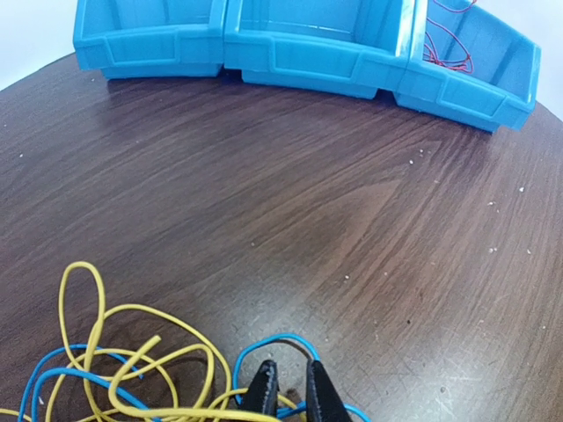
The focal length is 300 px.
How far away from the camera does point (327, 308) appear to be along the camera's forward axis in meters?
0.140

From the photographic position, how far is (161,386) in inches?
4.26

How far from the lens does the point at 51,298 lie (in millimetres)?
121

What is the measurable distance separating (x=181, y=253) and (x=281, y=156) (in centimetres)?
9.4

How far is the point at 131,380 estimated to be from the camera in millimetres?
107

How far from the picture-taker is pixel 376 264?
15.7 centimetres

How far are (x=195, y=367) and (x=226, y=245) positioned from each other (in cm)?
6.5

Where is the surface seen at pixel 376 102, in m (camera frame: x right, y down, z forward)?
(0.085, -0.113, 0.263)

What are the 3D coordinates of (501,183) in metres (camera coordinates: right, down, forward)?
(0.191, -0.033, 0.218)

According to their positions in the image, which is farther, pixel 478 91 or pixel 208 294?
pixel 478 91

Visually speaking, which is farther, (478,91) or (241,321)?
(478,91)

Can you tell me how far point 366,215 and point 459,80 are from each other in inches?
6.48

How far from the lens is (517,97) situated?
0.219 m

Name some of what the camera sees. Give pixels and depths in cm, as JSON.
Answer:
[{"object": "bins", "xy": [299, 53], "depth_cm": 21.5}]

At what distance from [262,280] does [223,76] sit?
21.3 centimetres

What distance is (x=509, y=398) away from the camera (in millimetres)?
112

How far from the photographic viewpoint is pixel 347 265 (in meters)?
0.155

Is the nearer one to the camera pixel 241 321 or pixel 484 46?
pixel 241 321
